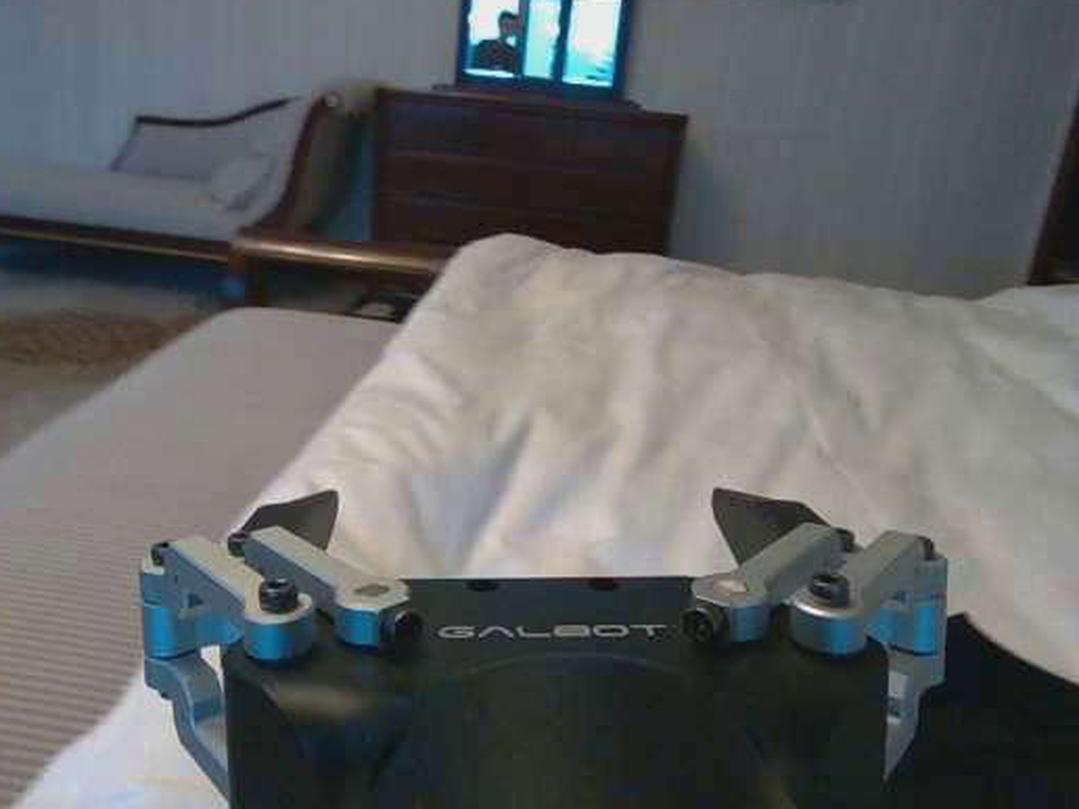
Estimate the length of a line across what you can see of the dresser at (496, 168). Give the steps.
Actual span ≈ 110.3 cm
Edges: (379, 164), (676, 176)
Span in pixels = √((676 - 379)² + (176 - 164)²) = 297 px
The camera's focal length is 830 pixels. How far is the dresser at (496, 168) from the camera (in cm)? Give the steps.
Depth = focal length × actual span / span in pixels = 830 × 110.3 / 297 = 308.2 cm
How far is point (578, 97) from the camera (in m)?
3.40
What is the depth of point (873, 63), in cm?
328.6
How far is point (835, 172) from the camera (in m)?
3.41
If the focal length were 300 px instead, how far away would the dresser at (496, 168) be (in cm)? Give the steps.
Depth = focal length × actual span / span in pixels = 300 × 110.3 / 297 = 111.4 cm
